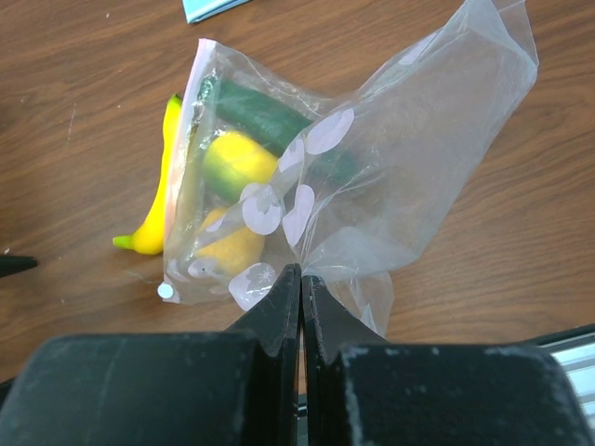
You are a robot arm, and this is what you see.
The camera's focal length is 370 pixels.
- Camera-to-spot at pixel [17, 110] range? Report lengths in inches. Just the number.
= 16
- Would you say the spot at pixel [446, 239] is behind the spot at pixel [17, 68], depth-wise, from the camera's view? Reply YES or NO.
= NO
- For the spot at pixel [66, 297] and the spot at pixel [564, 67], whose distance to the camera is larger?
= spot at pixel [66, 297]
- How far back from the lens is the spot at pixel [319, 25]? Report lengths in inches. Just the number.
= 14
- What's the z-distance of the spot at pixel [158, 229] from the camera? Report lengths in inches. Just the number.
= 14
